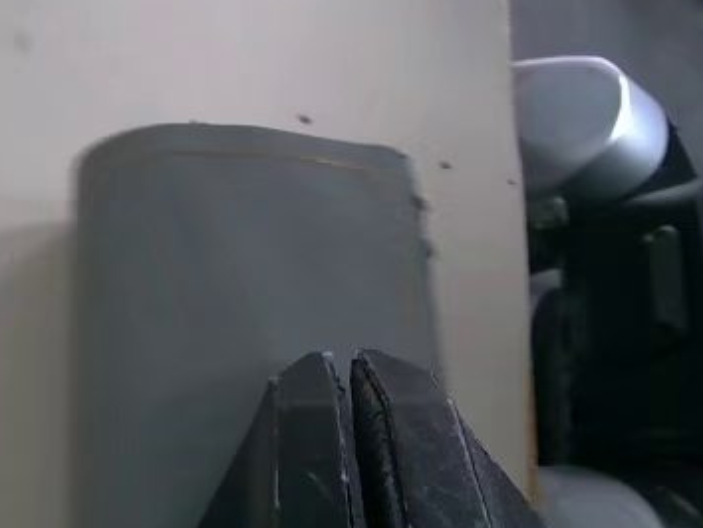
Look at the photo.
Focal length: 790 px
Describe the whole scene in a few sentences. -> A large grey item with rounded corners and a thin tan line near its far edge rests on a pale surface marked with a few dark specks. Dark, worn gripper fingers point towards it from the bottom of the view. To the right, beyond the edge of the surface, there is silver and black equipment.
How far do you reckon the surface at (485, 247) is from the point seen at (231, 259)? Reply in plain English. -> The surface at (485, 247) and the point seen at (231, 259) are 90 mm apart.
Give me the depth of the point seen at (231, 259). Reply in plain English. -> From the viewpoint of this photo, the point seen at (231, 259) is 112 mm away.
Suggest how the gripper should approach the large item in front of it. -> Come down slowly and try to grip the grey item by an exposed edge rather than pressing on its middle.
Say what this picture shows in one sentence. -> It shows a close view of dark gripper fingers over a grey, round-cornered item on a pale surface, with some silver and black equipment off to the side.
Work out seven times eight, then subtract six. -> Seven times eight is 56, and taking away six leaves 50.
